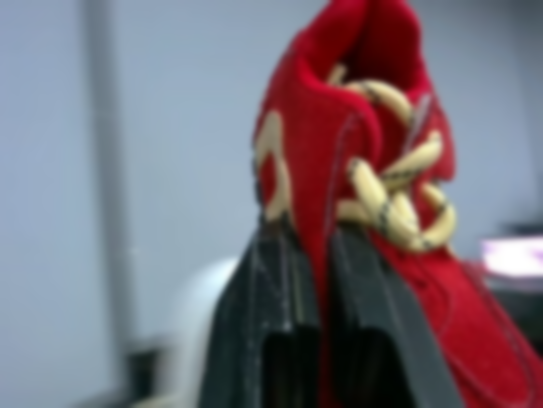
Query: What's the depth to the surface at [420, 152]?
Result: Roughly 8.3 centimeters
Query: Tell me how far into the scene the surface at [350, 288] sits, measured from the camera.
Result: Roughly 6.4 centimeters
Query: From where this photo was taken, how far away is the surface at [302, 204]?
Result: Roughly 8.1 centimeters
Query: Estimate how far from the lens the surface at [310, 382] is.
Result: Roughly 6.2 centimeters
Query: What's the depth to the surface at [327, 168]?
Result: Roughly 7.8 centimeters
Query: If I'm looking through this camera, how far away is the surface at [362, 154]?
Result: Roughly 7.6 centimeters
